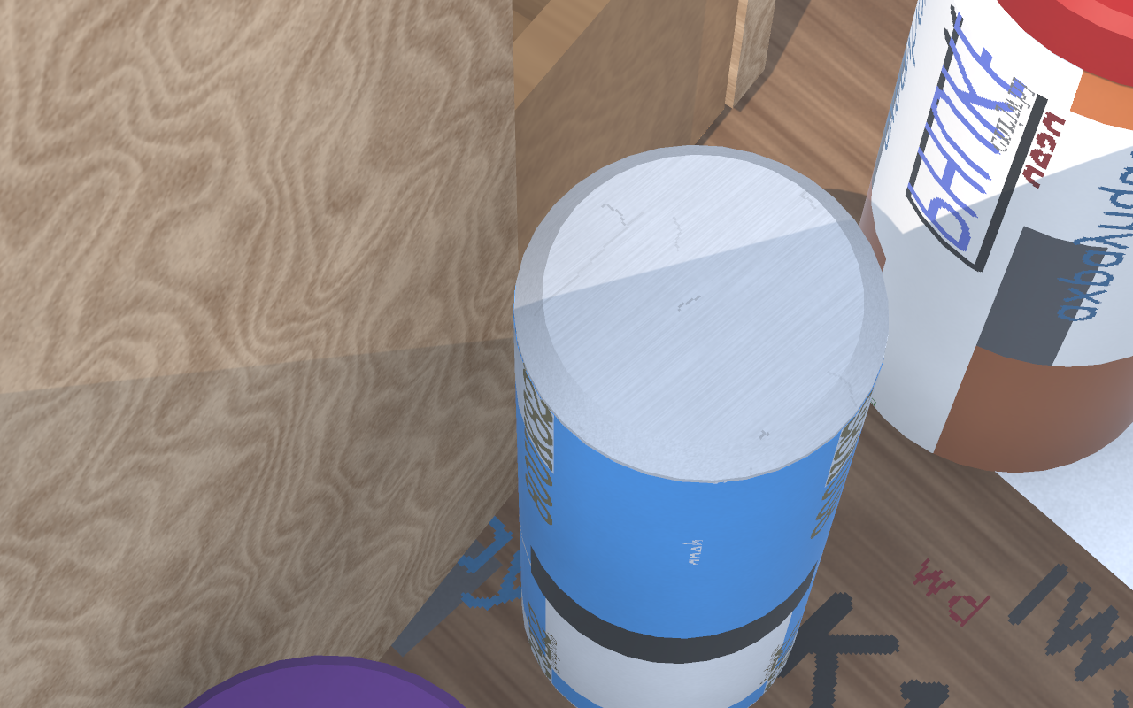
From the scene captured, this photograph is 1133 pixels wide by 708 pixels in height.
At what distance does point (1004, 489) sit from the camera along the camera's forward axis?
17.54 inches

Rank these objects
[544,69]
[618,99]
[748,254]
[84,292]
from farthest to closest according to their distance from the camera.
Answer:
[618,99]
[544,69]
[748,254]
[84,292]

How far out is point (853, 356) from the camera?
1.015ft

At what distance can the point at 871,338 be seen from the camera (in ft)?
1.025

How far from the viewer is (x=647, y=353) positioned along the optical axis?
309 millimetres

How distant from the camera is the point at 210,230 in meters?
0.256

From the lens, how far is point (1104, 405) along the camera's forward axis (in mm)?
417

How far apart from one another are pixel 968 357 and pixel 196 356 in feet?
0.574

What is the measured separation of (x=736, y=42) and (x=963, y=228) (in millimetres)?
95

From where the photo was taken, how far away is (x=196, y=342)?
0.889ft

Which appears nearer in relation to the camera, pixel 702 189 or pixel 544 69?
pixel 702 189

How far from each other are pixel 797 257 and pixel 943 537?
0.141m

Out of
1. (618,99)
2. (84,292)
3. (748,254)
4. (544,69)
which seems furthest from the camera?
(618,99)

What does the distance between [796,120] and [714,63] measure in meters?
0.040

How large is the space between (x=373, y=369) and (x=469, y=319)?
0.098ft

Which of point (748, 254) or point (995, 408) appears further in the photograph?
point (995, 408)

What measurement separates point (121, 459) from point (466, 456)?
0.134m

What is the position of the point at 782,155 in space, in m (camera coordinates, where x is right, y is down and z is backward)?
(0.046, -0.042, -0.478)

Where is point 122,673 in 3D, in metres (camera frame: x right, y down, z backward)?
(-0.062, 0.045, -0.314)

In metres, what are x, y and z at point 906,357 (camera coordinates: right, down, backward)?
(0.064, 0.001, -0.419)

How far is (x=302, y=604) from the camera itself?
1.204ft

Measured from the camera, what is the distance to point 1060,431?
1.388ft
